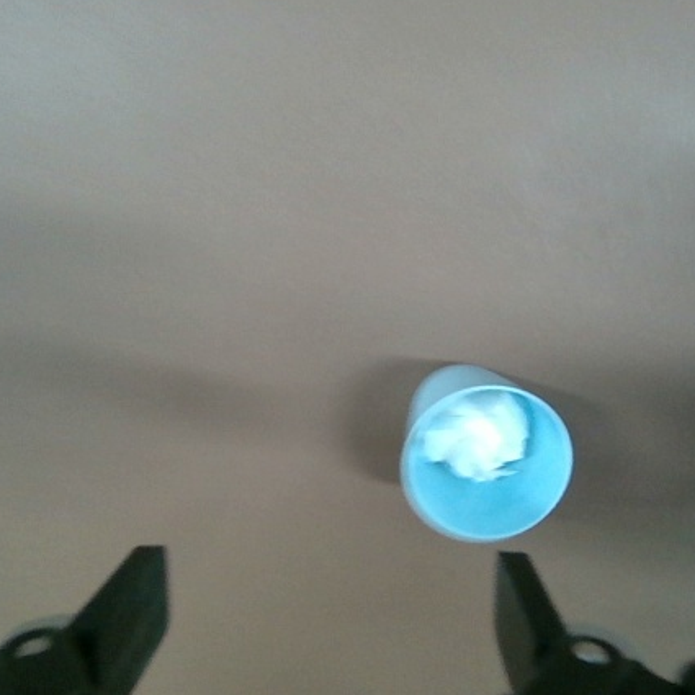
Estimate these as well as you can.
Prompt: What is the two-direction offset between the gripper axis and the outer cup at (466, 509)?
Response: 5.6 centimetres right, then 2.6 centimetres down.

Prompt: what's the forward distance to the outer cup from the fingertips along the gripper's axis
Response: 14.0 centimetres.

